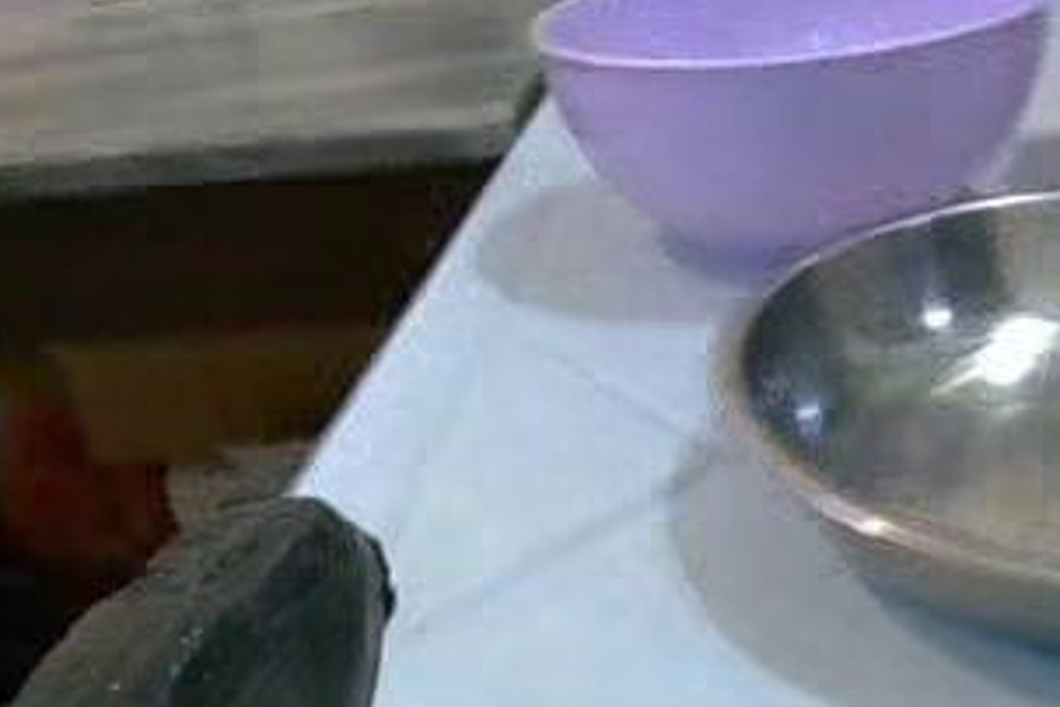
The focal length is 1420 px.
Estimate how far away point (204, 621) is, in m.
0.08
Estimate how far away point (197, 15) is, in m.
0.77
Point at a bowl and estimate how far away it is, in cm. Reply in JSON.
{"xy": [781, 103], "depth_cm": 31.9}
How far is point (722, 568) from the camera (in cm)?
25.8
